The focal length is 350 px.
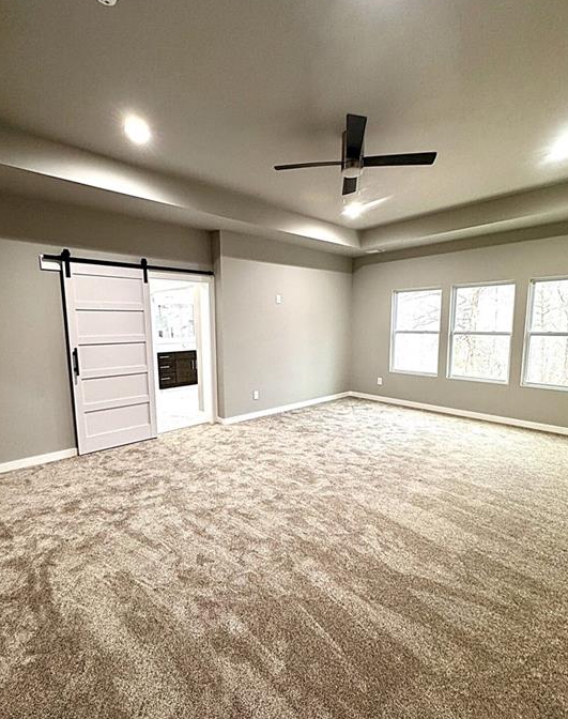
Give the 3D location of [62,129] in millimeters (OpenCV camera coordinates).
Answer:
(-1722, -1787, 2650)

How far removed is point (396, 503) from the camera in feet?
9.29

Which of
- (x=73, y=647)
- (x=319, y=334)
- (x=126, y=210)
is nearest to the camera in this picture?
(x=73, y=647)

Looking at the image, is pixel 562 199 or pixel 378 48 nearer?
pixel 378 48

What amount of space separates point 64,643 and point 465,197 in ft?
17.4

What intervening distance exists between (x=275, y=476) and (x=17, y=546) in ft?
6.37

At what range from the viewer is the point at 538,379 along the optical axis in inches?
185

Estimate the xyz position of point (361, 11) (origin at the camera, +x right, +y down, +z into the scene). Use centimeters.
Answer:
(38, -172, 166)

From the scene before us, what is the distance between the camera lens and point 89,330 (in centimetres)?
381

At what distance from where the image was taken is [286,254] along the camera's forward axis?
5472 millimetres

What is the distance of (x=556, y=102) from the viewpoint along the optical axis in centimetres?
238

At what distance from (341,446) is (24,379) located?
134 inches

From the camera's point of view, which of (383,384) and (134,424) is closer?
(134,424)

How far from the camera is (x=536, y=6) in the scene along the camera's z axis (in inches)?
65.1

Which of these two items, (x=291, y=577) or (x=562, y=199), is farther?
(x=562, y=199)

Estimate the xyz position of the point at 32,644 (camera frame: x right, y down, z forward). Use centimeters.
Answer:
(-113, 128, 162)

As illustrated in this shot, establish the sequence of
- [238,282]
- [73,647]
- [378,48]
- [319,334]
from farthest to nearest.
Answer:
[319,334], [238,282], [378,48], [73,647]

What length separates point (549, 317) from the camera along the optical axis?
4566 mm

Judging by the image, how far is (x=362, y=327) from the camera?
21.7ft

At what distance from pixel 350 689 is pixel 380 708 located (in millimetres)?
122

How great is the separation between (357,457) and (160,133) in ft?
11.5

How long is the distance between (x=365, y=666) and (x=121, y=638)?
1.10 m

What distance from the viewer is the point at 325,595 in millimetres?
1902
